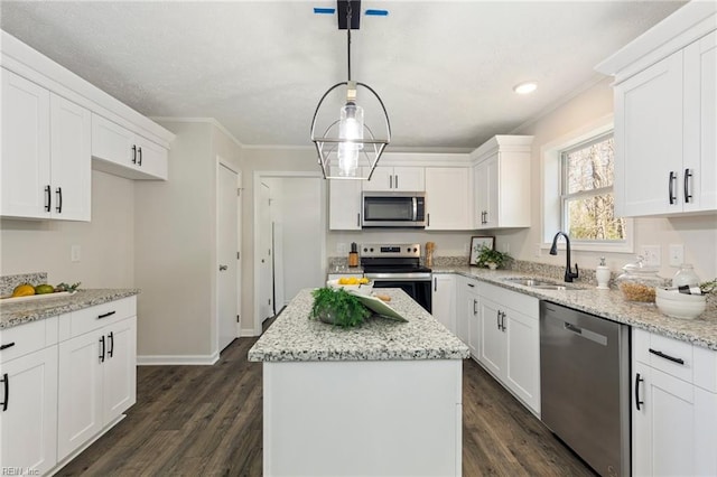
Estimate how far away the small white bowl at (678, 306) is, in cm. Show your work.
Endpoints: (655, 302), (706, 308)
Real span ≈ 22.4 cm
Span in pixels = sqrt((706 - 655)^2 + (308 - 302)^2) = 51 px
Focal length ≈ 330 px
Distance from the camera = focal length * real span / span in pixels = 330 * 22.4 / 51 = 144.9 cm
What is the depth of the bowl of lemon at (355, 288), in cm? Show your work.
Endpoints: (326, 281), (372, 287)
Real span ≈ 24.5 cm
Span in pixels = sqrt((372 - 326)^2 + (287 - 281)^2) = 46 px
Distance from the camera = focal length * real span / span in pixels = 330 * 24.5 / 46 = 175.8 cm
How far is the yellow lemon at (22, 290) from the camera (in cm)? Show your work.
Endpoints: (12, 292), (35, 290)
Real span ≈ 13.6 cm
Span in pixels = sqrt((35 - 12)^2 + (292 - 290)^2) = 23 px
Distance from the camera = focal length * real span / span in pixels = 330 * 13.6 / 23 = 195.1 cm
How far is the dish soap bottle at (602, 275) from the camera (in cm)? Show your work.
Endpoints: (603, 256), (603, 289)
Real span ≈ 22.4 cm
Span in pixels = 289 - 256 = 33 px
Distance from the camera = focal length * real span / span in pixels = 330 * 22.4 / 33 = 224.0 cm
